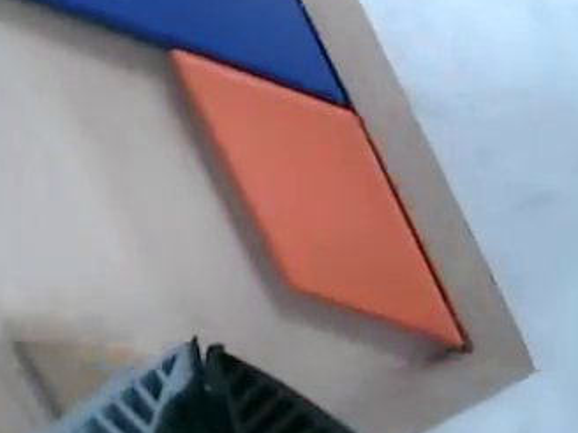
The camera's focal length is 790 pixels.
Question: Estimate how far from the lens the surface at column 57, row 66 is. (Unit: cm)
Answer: 14.4

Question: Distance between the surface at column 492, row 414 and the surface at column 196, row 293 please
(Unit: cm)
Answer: 6.5

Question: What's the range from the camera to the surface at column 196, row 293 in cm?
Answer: 15.1

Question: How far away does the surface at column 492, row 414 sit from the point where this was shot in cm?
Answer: 16.2

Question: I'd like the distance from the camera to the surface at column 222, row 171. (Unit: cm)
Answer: 15.0

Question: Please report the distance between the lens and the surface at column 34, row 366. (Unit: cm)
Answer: 14.7

